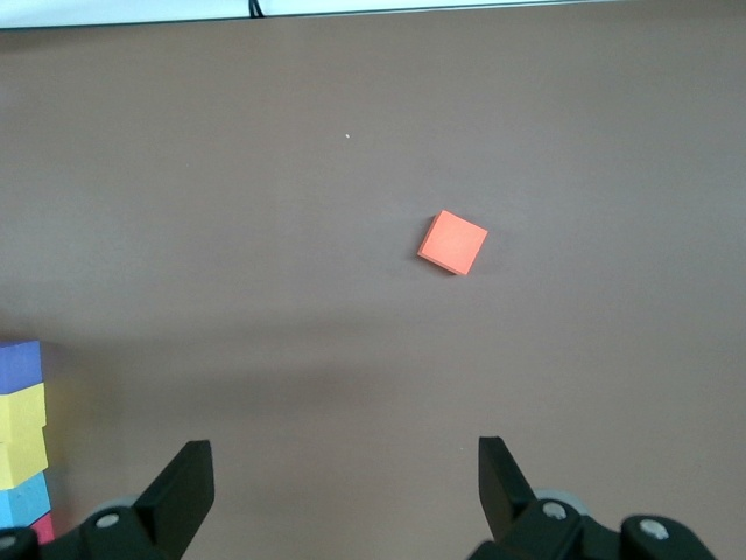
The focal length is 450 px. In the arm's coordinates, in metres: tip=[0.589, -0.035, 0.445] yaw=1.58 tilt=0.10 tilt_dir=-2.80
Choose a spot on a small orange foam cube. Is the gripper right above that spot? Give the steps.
Small orange foam cube: pixel (451, 244)
Where the gripper would land: (376, 319)
Offset right in the picture ~ 0.095 m
Offset up in the picture ~ 0.096 m
Picture right, in the arm's axes = (cos(yaw), sin(yaw)) = (cos(1.58), sin(1.58)) = (-0.009, 1.000)
Picture up, in the arm's axes = (-sin(yaw), cos(yaw)) = (-1.000, -0.009)
Move = offset right * picture right + offset up * picture up = 0.095 * (-0.009, 1.000) + 0.096 * (-1.000, -0.009) = (-0.097, 0.094) m
Goal = tip + move = (0.589, -0.035) + (-0.097, 0.094) = (0.492, 0.059) m
Distance to move = sqrt((-0.097)**2 + 0.094**2) = 0.135 m
Lined up (within 0.02 m)? 0.135 >= 0.02, so no
